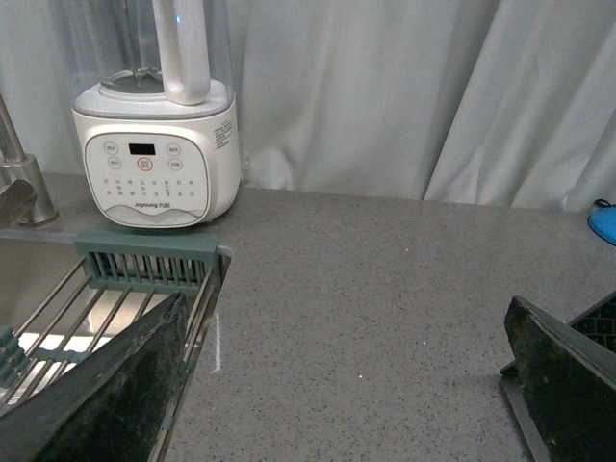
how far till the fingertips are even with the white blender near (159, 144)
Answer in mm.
381
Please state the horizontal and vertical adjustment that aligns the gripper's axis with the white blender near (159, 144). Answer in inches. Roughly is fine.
left: 7; down: 3
